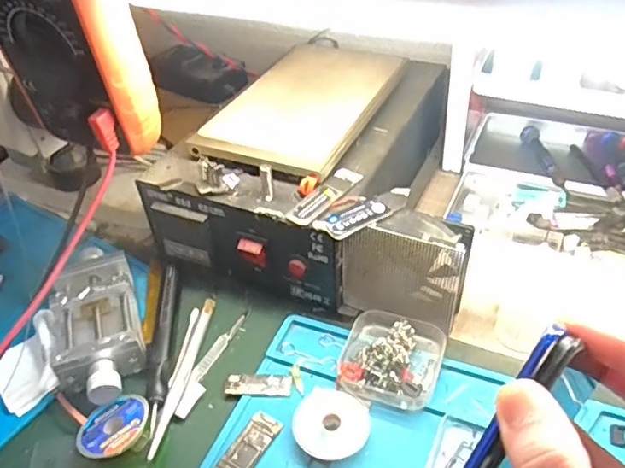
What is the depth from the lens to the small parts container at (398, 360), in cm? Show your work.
Edge pixels: (342, 347), (439, 373)
True size parallel to the image plane ≈ 6.6 cm
Size in pixels = sqrt((439 - 342)^2 + (373 - 347)^2) = 100 px
Focal length ≈ 560 px
Depth = focal length * true size / size in pixels = 560 * 6.6 / 100 = 37.0 cm
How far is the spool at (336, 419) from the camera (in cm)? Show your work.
Edge pixels: (291, 424), (371, 424)
True size parallel to the image plane ≈ 4.9 cm
Size in pixels = 371 - 291 = 80 px
Depth = focal length * true size / size in pixels = 560 * 4.9 / 80 = 34.3 cm
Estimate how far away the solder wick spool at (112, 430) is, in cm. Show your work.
Edge pixels: (76, 448), (149, 410)
True size parallel to the image plane ≈ 5.2 cm
Size in pixels = sqrt((149 - 76)^2 + (448 - 410)^2) = 82 px
Depth = focal length * true size / size in pixels = 560 * 5.2 / 82 = 35.5 cm
